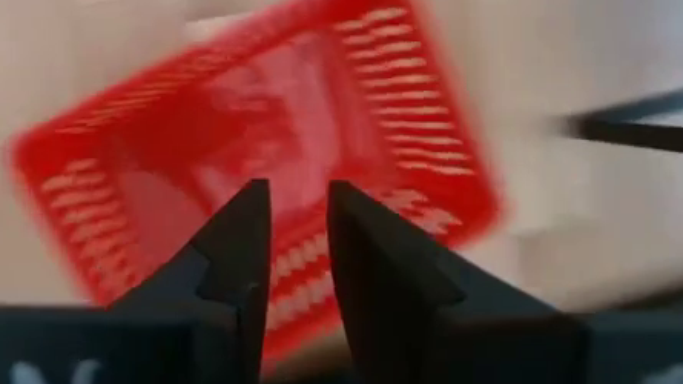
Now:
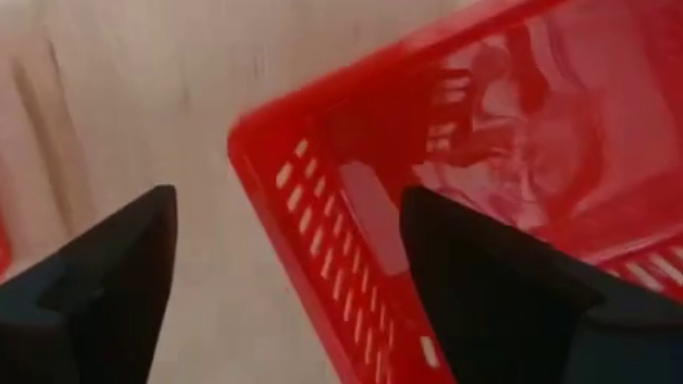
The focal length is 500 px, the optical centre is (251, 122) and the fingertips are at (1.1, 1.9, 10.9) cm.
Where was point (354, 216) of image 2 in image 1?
[125, 212]
